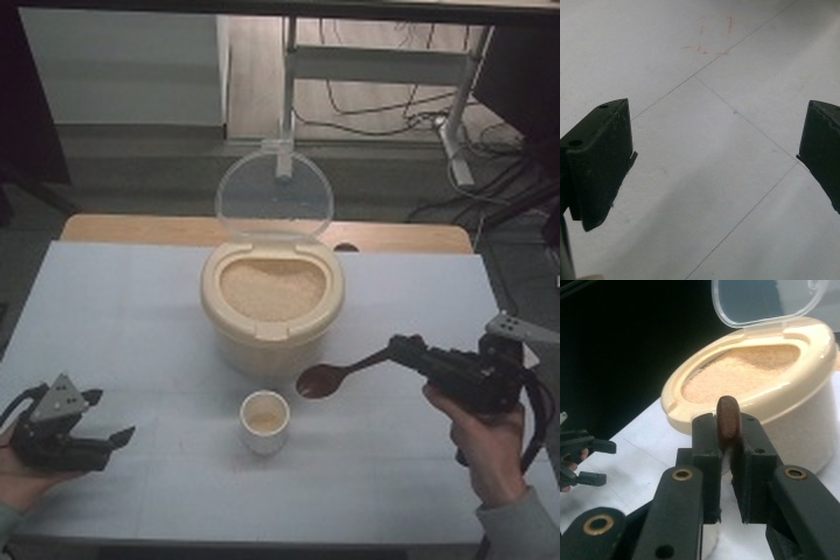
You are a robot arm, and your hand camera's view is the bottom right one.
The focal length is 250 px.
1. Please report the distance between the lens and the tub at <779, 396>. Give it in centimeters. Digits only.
21
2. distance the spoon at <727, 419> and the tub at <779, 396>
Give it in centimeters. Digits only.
14
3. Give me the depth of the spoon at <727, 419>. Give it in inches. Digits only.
4
